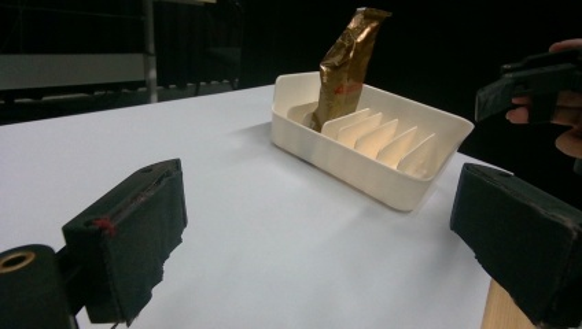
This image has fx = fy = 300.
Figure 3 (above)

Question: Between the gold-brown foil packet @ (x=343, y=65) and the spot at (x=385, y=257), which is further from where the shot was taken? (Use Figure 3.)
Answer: The gold-brown foil packet @ (x=343, y=65)

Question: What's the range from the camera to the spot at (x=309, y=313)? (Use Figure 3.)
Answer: About 210 millimeters

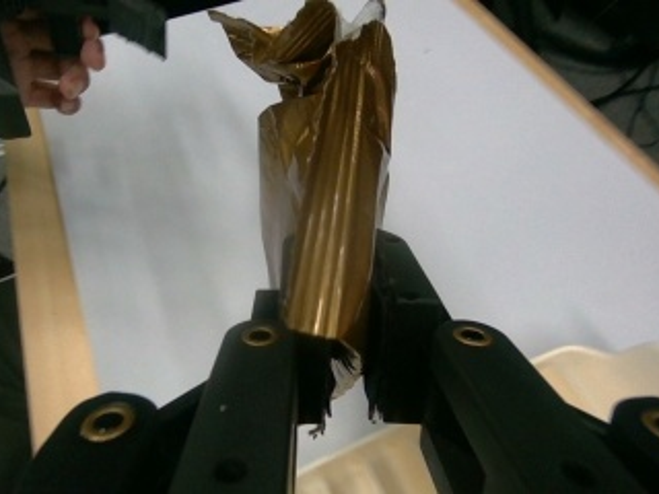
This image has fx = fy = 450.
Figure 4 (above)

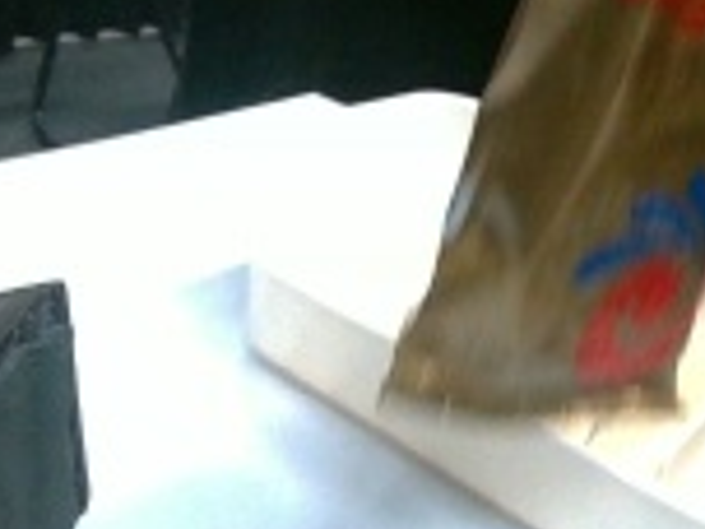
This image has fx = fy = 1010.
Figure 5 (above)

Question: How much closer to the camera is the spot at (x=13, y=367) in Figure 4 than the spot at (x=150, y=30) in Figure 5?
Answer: 2385 millimeters

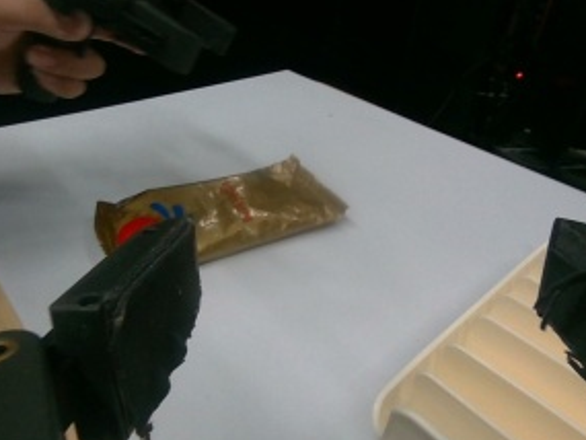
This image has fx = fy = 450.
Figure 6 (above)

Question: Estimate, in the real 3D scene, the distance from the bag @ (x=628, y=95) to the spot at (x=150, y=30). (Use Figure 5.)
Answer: About 2658 millimeters

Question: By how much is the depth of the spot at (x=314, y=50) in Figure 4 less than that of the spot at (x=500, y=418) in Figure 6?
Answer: 104 millimeters

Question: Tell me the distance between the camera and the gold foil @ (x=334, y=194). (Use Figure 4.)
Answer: About 81 millimeters

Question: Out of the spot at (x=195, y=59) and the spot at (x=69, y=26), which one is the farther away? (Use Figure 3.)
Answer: The spot at (x=195, y=59)

